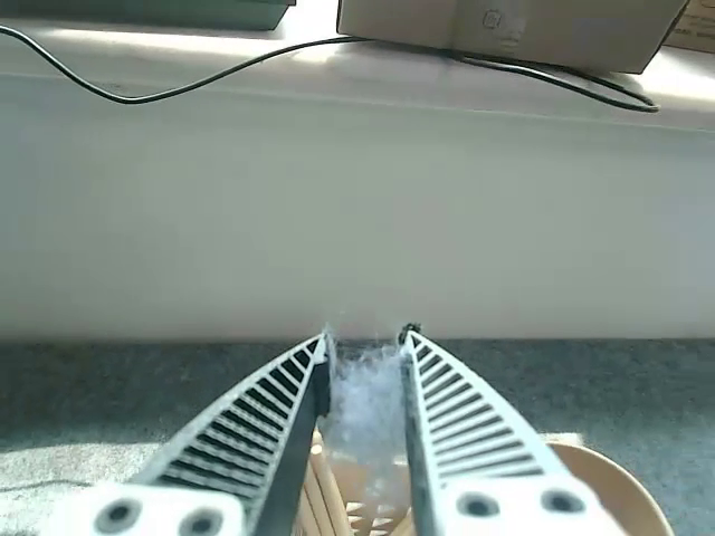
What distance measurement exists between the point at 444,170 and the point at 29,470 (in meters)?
0.370

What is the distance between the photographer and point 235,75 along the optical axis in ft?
0.904

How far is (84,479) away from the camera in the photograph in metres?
0.363

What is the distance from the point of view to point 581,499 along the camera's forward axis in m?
0.075

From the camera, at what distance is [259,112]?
0.326 metres

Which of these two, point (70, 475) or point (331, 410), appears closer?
point (331, 410)

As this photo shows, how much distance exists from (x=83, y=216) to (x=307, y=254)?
0.169 metres

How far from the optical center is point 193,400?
41.8cm

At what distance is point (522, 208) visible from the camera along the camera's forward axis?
0.394m

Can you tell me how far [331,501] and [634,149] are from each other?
1.037 ft

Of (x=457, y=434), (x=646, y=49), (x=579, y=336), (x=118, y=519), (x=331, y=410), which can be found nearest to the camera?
(x=118, y=519)

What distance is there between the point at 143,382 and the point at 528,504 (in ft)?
1.355

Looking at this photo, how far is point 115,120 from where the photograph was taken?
32.5 cm

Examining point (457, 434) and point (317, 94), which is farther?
point (317, 94)

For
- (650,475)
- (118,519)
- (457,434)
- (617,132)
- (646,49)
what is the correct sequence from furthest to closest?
(650,475), (617,132), (646,49), (457,434), (118,519)

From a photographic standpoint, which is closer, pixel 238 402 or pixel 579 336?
pixel 238 402

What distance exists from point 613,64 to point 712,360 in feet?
1.159

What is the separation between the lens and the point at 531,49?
0.293 metres

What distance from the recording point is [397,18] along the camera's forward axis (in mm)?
277

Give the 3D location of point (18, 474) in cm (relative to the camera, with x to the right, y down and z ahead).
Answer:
(-24.3, 14.6, 36.1)

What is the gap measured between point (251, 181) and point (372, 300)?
0.159 m

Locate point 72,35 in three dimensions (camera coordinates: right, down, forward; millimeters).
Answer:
(-144, -119, 256)

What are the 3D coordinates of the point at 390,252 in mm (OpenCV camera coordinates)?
(28, -15, 419)
